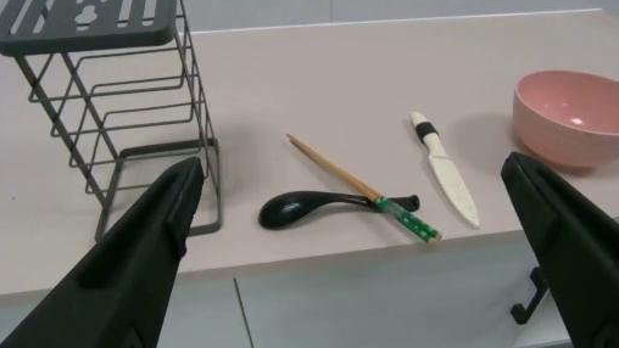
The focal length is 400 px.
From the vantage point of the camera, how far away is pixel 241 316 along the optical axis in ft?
1.428

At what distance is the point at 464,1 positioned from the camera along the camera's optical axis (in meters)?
0.866

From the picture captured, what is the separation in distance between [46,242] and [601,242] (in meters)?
0.454

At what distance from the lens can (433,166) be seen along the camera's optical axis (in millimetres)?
454

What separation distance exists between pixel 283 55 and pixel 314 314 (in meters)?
0.473

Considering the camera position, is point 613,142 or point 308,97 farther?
point 308,97

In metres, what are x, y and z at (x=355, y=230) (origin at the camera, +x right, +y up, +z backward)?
(0.045, -0.056, -0.390)

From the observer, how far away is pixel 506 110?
563 mm

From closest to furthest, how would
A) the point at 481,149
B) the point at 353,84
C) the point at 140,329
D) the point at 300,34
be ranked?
the point at 140,329 < the point at 481,149 < the point at 353,84 < the point at 300,34

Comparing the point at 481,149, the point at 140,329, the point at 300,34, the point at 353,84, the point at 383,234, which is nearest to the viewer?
the point at 140,329

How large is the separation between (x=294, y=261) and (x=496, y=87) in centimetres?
45.1

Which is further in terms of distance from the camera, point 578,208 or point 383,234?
point 383,234

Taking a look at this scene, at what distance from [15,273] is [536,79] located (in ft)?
1.991

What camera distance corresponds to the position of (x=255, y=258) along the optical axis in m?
0.369

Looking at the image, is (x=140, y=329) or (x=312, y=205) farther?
(x=312, y=205)

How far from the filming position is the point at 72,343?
0.218 ft

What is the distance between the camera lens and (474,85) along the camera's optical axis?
62.4 cm

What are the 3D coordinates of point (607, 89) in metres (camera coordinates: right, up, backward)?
(0.365, 0.104, -0.478)

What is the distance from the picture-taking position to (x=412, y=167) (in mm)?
464

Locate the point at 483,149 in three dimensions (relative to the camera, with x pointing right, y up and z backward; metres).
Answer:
(0.215, 0.031, -0.489)

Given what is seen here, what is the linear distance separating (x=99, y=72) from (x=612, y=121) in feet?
2.500

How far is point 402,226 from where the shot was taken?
39.0 cm

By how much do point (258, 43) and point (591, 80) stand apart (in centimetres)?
55.5
